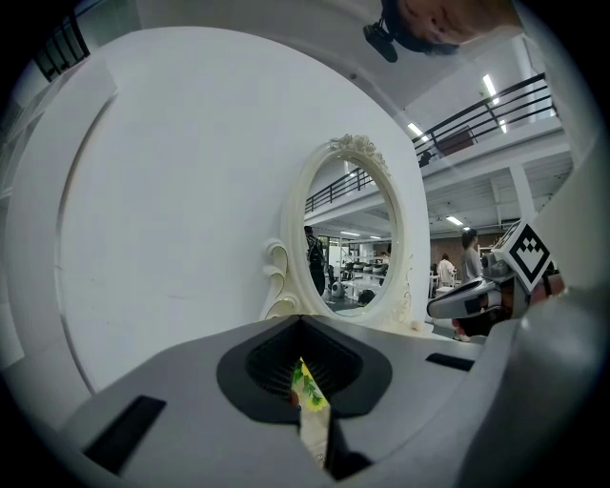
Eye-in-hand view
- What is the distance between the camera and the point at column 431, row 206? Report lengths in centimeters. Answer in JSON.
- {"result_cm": 303.0}
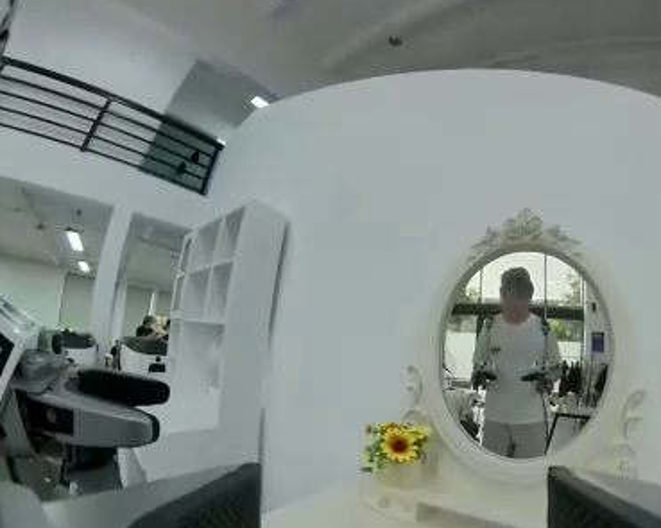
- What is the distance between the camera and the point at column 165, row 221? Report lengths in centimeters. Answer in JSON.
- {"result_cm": 301.3}
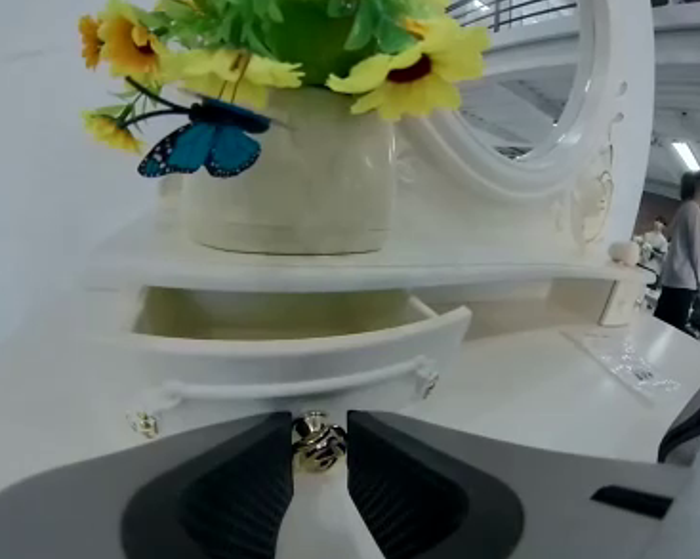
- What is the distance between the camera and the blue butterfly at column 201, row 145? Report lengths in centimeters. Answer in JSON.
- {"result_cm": 6.3}
